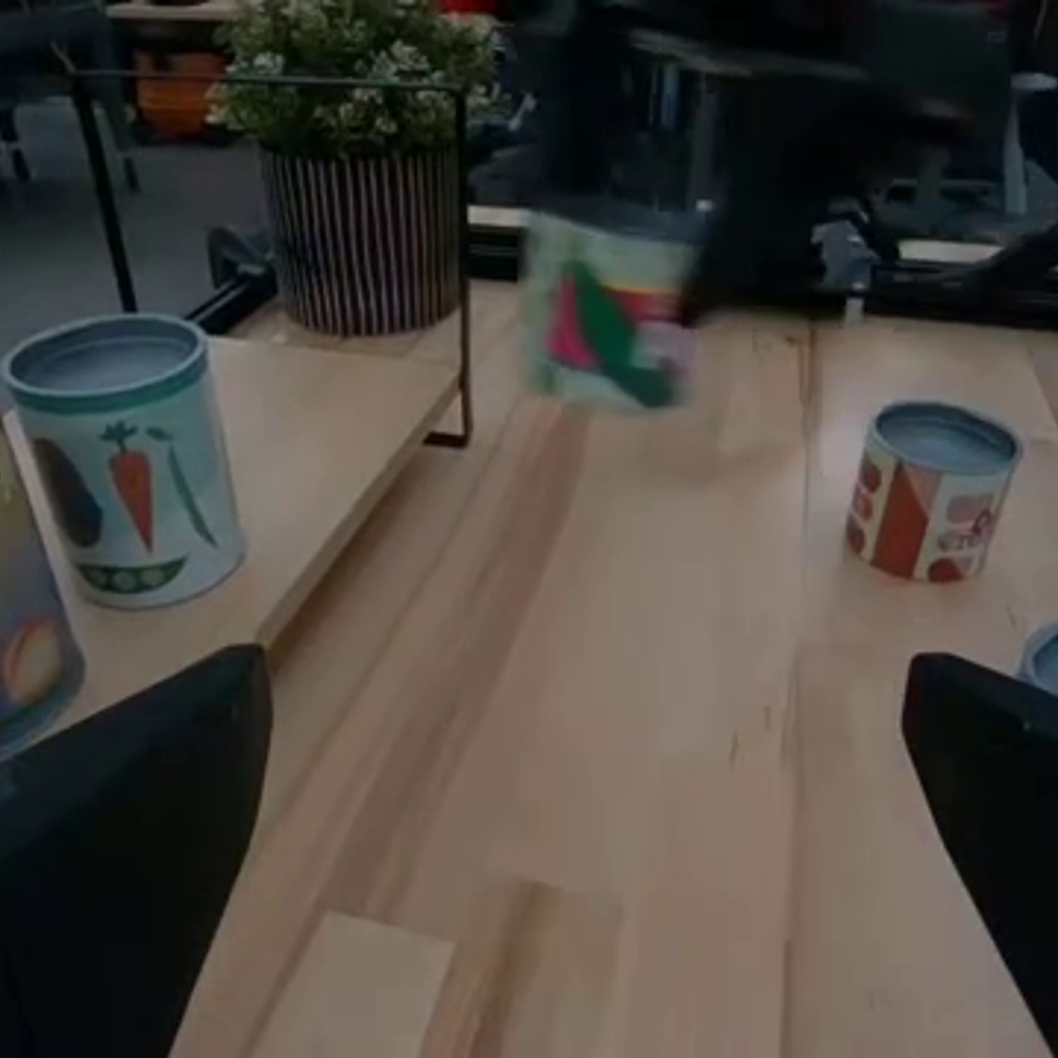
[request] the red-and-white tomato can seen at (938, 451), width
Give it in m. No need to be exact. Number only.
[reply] 0.06
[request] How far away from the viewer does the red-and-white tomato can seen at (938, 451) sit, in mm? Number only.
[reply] 414
